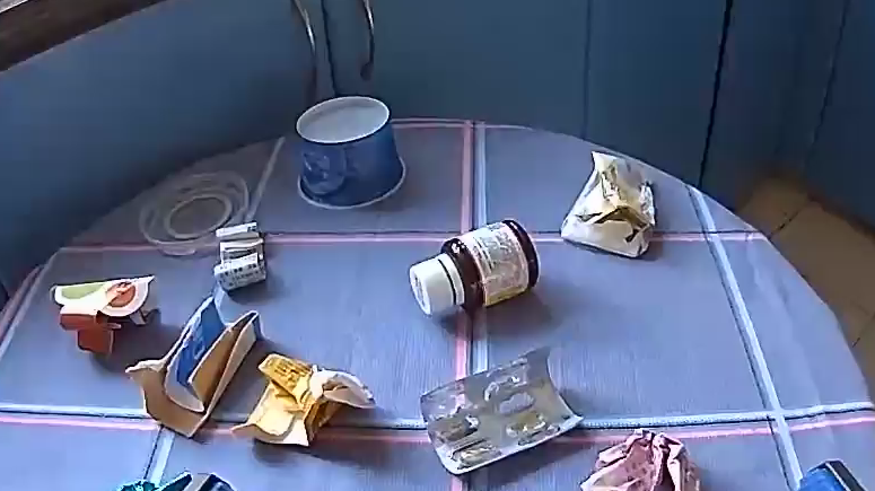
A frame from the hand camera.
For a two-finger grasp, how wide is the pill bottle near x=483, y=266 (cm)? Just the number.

4.3

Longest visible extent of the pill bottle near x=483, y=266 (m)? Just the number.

0.074

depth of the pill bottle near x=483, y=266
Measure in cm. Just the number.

39.4

